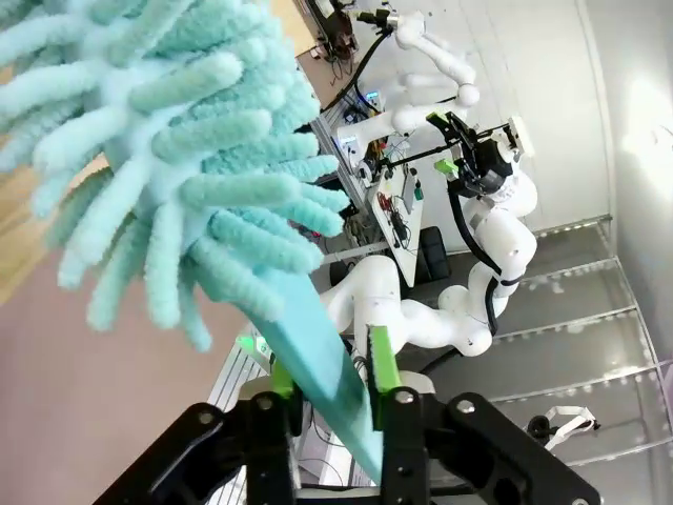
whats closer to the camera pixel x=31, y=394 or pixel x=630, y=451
Pixel x=31, y=394
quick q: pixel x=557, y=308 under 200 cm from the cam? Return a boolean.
False
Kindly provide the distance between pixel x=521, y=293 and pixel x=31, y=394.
About 364 cm
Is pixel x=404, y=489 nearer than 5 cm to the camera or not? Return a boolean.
False
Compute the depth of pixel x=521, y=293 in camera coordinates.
About 330 cm
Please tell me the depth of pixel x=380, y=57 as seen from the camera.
About 278 cm
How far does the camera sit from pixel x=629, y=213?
About 284 cm
